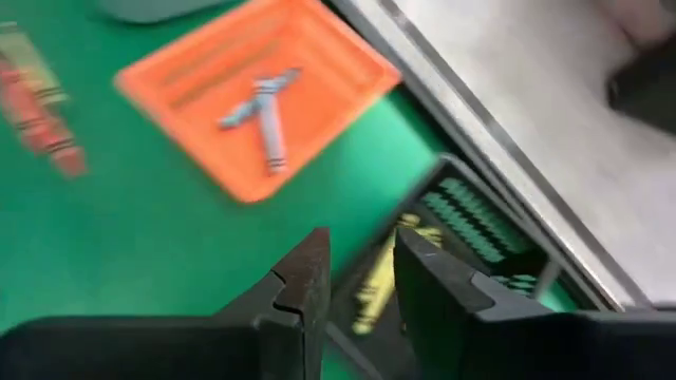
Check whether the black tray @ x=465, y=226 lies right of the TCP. Yes.
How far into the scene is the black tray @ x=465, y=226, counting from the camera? That's 0.273 m.
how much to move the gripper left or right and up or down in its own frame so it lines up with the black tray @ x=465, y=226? Shift 0.092 m right and 0.070 m down.
